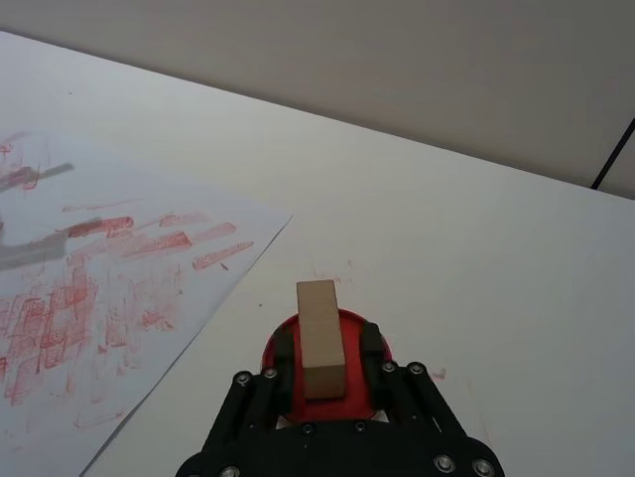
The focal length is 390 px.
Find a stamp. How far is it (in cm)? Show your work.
Pixel: (320, 337)
Edge pixels: (317, 280), (326, 399)
Span in pixels = √((326 - 317)² + (399 - 280)²) = 119 px
Actual span ≈ 4.8 cm
Distance from the camera = focal length · actual span / span in pixels = 390 · 4.8 / 119 = 15.7 cm
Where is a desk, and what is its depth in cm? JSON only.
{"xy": [477, 258], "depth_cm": 25.5}
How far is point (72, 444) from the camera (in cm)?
16.7
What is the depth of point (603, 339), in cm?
21.4
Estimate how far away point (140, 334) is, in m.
0.208
